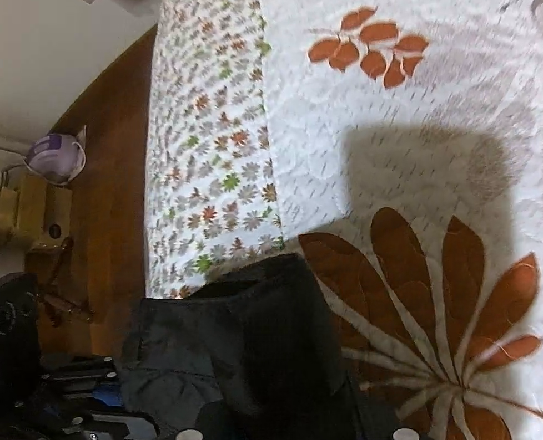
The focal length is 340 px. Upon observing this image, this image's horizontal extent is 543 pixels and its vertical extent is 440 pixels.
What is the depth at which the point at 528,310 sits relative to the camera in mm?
132

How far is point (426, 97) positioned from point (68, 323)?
1574 millimetres

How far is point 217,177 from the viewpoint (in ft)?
0.77

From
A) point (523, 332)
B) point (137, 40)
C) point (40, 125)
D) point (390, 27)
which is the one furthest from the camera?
point (40, 125)

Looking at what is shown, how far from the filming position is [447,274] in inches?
6.20

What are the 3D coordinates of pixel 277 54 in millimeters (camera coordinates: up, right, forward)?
(126, 2, 233)

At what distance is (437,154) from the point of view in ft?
0.56

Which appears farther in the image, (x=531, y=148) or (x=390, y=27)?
(x=390, y=27)

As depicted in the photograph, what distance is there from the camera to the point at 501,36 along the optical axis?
0.516ft

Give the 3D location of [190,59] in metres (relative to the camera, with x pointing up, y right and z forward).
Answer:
(0.154, -0.076, 0.288)

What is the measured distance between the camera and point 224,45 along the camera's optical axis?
264 mm

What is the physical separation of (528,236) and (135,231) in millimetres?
1153

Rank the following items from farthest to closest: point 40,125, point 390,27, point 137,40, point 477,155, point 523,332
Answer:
point 40,125, point 137,40, point 390,27, point 477,155, point 523,332

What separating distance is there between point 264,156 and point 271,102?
0.132 ft

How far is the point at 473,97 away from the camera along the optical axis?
163 mm

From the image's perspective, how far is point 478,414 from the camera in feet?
0.43

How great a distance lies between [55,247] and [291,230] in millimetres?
1493

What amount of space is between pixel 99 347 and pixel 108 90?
112.3 cm

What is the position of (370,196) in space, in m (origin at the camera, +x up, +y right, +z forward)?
(0.014, 0.054, 0.184)

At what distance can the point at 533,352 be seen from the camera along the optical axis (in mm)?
126

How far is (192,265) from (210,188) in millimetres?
56

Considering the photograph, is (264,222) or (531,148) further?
(264,222)

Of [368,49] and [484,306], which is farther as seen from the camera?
[368,49]
